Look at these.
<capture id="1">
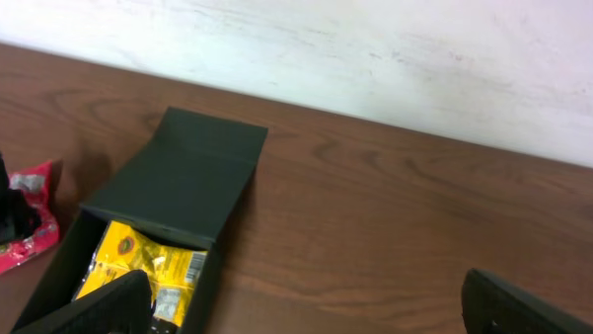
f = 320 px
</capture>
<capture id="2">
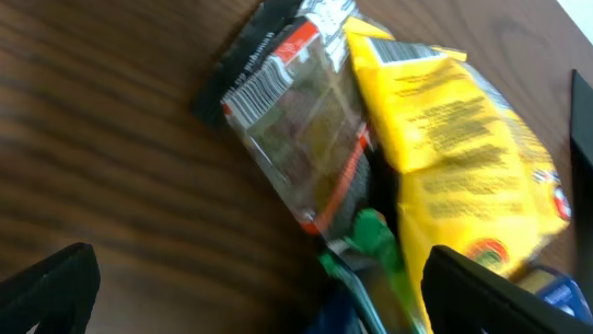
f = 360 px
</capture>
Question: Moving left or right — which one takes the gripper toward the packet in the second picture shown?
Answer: right

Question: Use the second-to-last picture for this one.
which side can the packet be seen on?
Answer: left

